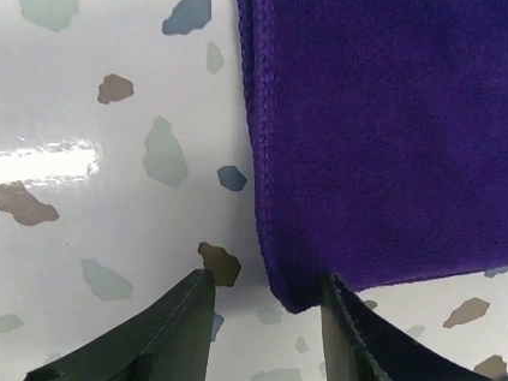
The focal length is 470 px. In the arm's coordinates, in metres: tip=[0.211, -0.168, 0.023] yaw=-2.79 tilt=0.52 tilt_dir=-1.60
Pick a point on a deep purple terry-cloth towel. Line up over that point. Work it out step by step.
Deep purple terry-cloth towel: at (455, 72)
Where the gripper would land: (263, 274)
Offset right in the picture ≈ 0.062 m
Offset up in the picture ≈ 0.062 m
Picture right, in the arm's axes = (cos(yaw), sin(yaw)) = (cos(-2.79), sin(-2.79)) = (-0.939, -0.344)
Picture up, in the arm's axes = (-sin(yaw), cos(yaw)) = (0.344, -0.939)
Move = offset right · picture right + offset up · picture up = 0.062 · (-0.939, -0.344) + 0.062 · (0.344, -0.939) = (-0.037, -0.080) m
Goal = tip + move = (0.211, -0.168) + (-0.037, -0.080) = (0.174, -0.248) m
Length of the move = √((-0.037)² + (-0.080)²) = 0.088 m
Already lined up (within 0.02 m)? 0.088 ≥ 0.02, so no
